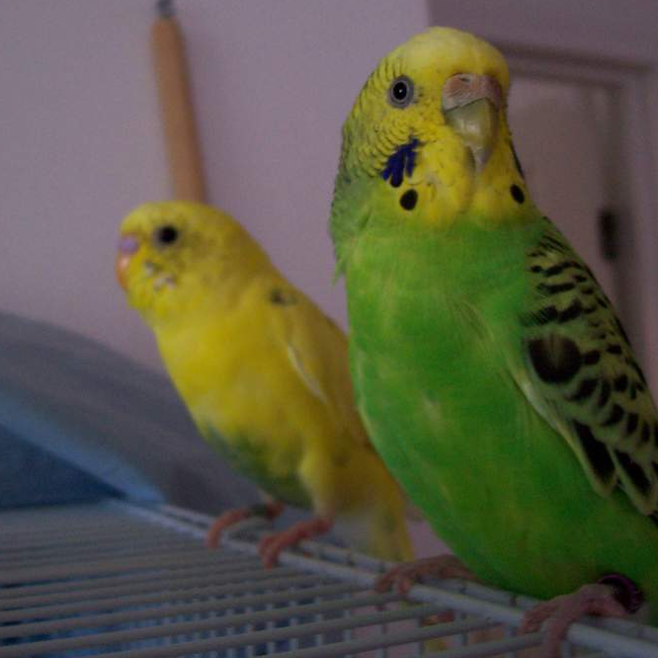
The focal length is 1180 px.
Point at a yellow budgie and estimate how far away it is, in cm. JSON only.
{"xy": [259, 377], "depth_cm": 31.4}
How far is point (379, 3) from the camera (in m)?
0.404
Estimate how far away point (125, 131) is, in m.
0.451
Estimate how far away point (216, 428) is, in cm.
31.5
